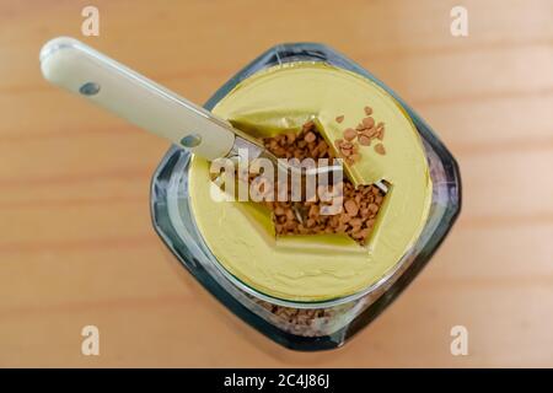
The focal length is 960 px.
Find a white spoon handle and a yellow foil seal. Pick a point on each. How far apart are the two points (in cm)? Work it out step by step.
White spoon handle: pixel (134, 98), depth ≈ 22.8 cm
Yellow foil seal: pixel (315, 252), depth ≈ 29.1 cm
Difference in the image plane ≈ 6.1 cm
Depth difference = 29.1 − 22.8 = 6.3 cm
Total distance = √(difference in the image plane² + depth difference²) = √(6.1² + 6.3²) = 8.8 cm
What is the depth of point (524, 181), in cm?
34.0
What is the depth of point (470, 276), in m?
0.338
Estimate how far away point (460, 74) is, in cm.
34.5
